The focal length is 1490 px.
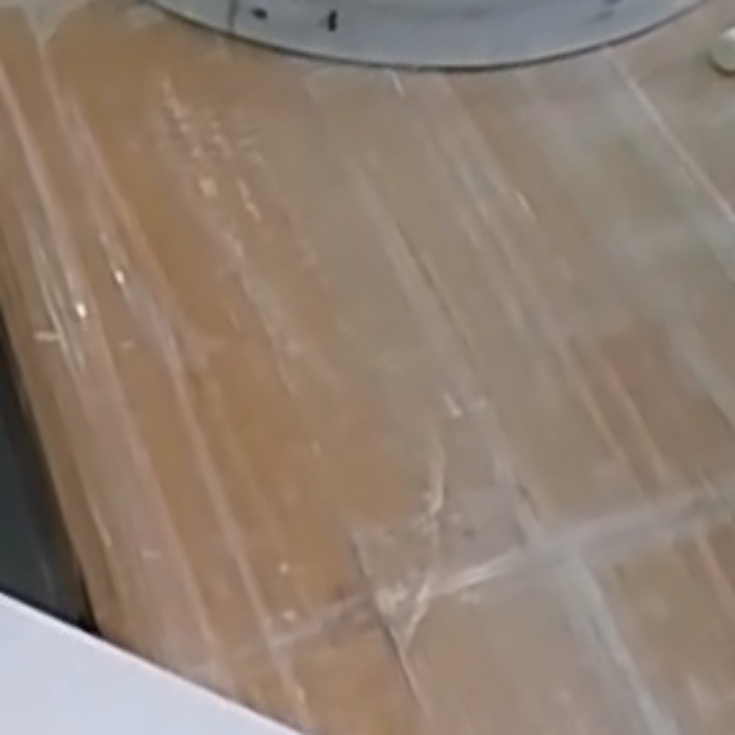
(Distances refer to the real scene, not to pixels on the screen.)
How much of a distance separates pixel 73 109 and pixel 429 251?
0.126m

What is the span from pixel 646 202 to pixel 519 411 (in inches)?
3.62

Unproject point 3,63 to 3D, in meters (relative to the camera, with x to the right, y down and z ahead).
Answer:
(-0.120, -0.101, 0.484)

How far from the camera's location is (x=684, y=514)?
15.83 inches

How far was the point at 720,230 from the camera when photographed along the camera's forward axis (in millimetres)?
462

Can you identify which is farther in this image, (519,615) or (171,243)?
(171,243)

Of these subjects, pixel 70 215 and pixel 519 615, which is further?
pixel 70 215

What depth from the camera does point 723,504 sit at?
15.91 inches

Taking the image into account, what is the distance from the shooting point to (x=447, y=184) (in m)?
0.466

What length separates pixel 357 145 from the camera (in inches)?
18.59

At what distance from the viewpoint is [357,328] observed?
428mm

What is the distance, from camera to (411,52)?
19.55 inches

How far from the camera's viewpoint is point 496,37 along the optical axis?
19.50 inches

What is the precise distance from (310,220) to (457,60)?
9.0 centimetres

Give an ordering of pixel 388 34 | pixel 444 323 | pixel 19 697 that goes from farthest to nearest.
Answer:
pixel 388 34
pixel 444 323
pixel 19 697

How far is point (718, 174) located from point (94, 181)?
19.8cm

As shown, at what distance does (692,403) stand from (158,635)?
0.530 feet

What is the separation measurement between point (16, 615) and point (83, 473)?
0.051 m

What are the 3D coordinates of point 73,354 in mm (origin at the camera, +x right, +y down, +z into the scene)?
(-82, -4, 417)

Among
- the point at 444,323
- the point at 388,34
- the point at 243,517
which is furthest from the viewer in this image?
the point at 388,34

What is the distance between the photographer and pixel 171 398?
41.1 centimetres

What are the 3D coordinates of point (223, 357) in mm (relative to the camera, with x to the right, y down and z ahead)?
(-41, -3, 421)

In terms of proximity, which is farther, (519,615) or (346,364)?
(346,364)
